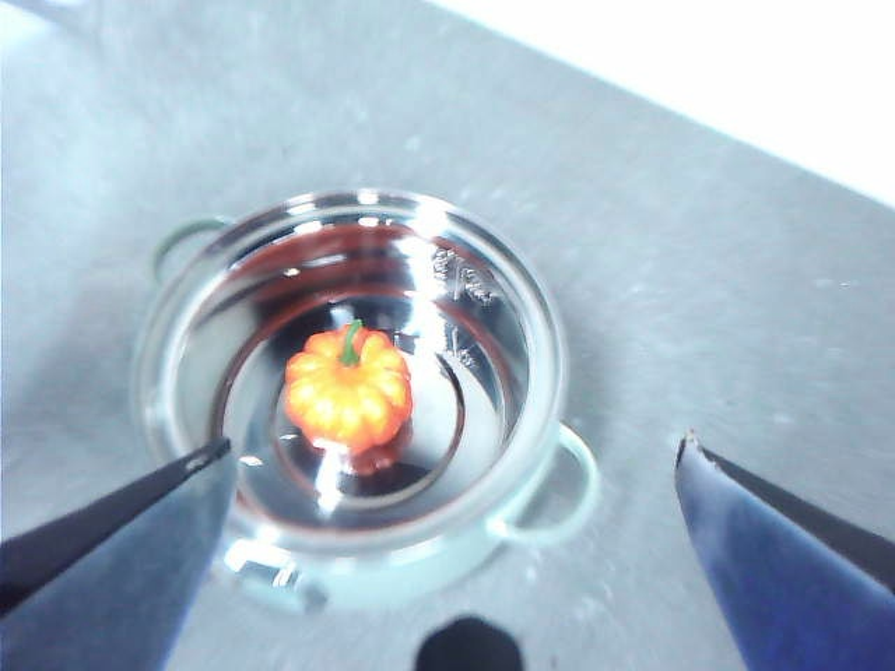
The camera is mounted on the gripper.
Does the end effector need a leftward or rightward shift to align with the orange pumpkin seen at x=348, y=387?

Compared with the jaws, the orange pumpkin seen at x=348, y=387 is off to the left.

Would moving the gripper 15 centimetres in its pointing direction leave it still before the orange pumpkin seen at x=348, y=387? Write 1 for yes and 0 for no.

1

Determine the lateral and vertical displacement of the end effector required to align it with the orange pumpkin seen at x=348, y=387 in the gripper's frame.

In gripper coordinates, pointing the fingers straight at the orange pumpkin seen at x=348, y=387 calls for a shift of 6.4 centimetres left and 9.2 centimetres down.

